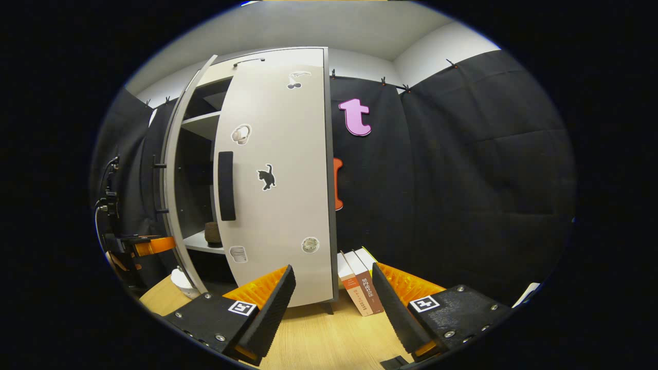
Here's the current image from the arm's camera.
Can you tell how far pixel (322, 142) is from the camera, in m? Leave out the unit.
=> 0.386
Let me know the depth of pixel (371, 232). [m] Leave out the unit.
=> 0.973
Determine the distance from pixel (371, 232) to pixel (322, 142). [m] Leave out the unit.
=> 0.784
